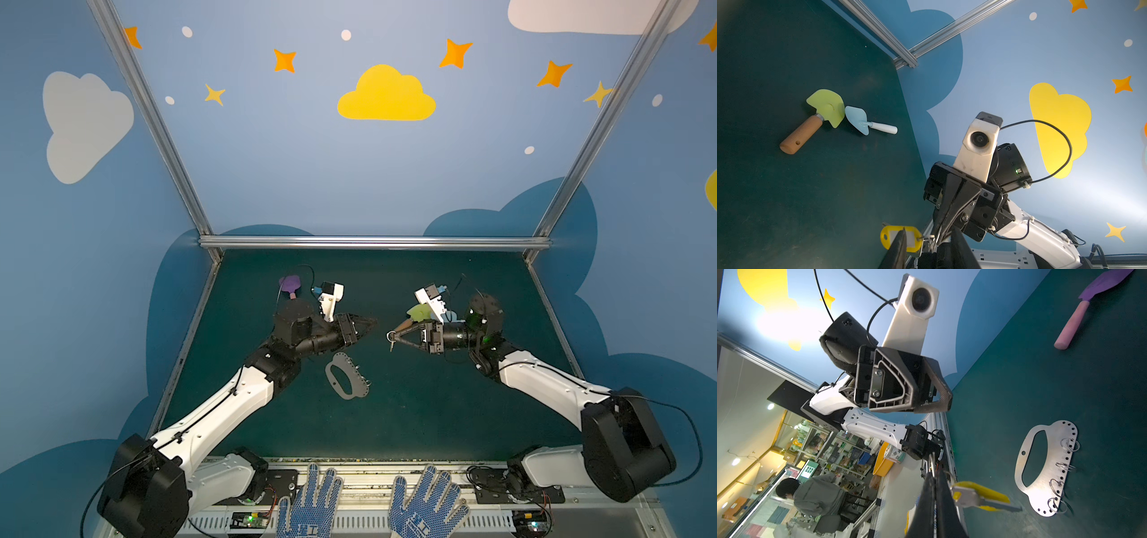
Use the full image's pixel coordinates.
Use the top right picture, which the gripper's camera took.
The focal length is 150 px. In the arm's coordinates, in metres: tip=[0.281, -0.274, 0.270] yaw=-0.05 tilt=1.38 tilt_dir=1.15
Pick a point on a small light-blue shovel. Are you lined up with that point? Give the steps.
Small light-blue shovel: pixel (858, 119)
Spot straight below the gripper: (743, 260)
Gap right in the image: about 0.055 m
Gap up in the image: about 0.292 m
Image right, in the arm's axes = (cos(yaw), sin(yaw)) = (cos(-0.05), sin(-0.05)) = (0.999, -0.050)
Image up, in the arm's axes = (-sin(yaw), cos(yaw)) = (0.050, 0.999)
Move = gap right * image right + gap up * image up = 0.055 * (0.999, -0.050) + 0.292 * (0.050, 0.999) = (0.070, 0.289) m
New position = tip + move = (0.281, -0.274) + (0.070, 0.289) = (0.351, 0.015) m
Distance to move = sqrt(0.070^2 + 0.289^2) = 0.297 m
Lined up (within 0.02 m)? 0.297 >= 0.02, so no
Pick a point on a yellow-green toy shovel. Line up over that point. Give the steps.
Yellow-green toy shovel: pixel (826, 108)
Spot straight below the gripper: (743, 260)
Gap right in the image: about -0.018 m, ignoring height (the point only appears right of the landing spot because of the viewpoint)
Gap up in the image: about 0.244 m
Image right, in the arm's axes = (cos(yaw), sin(yaw)) = (cos(-0.05), sin(-0.05)) = (0.999, -0.050)
Image up, in the arm's axes = (-sin(yaw), cos(yaw)) = (0.050, 0.999)
Move = gap right * image right + gap up * image up = -0.018 * (0.999, -0.050) + 0.244 * (0.050, 0.999) = (-0.006, 0.245) m
New position = tip + move = (0.281, -0.274) + (-0.006, 0.245) = (0.275, -0.029) m
Distance to move = sqrt((-0.006)^2 + 0.245^2) = 0.245 m
Lined up already (within 0.02 m)? 0.245 >= 0.02, so no
